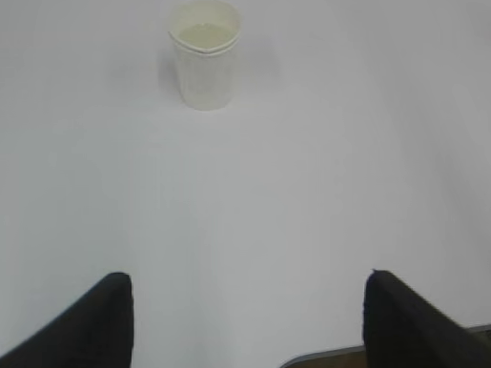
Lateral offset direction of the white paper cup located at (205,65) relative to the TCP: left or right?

Left.

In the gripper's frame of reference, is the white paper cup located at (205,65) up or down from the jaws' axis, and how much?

Up 1.0 inches.

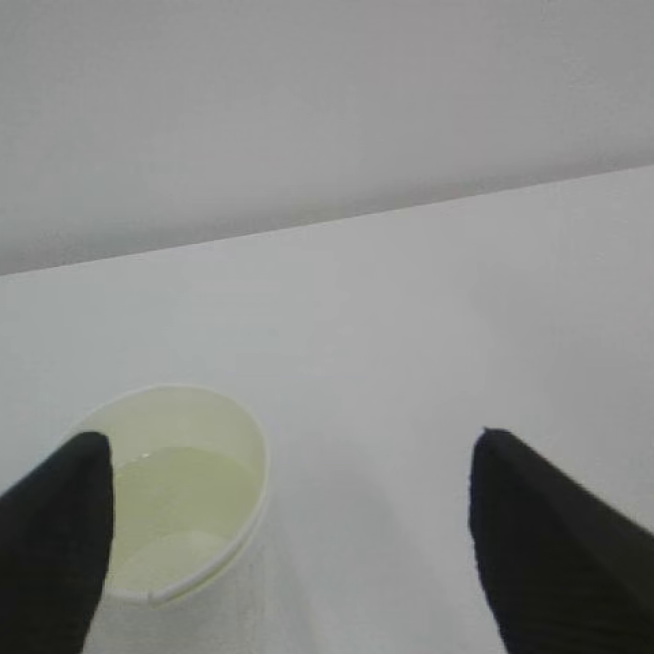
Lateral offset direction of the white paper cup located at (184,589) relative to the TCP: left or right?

Left.

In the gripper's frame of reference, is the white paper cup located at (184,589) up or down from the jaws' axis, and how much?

Down 1.6 inches.

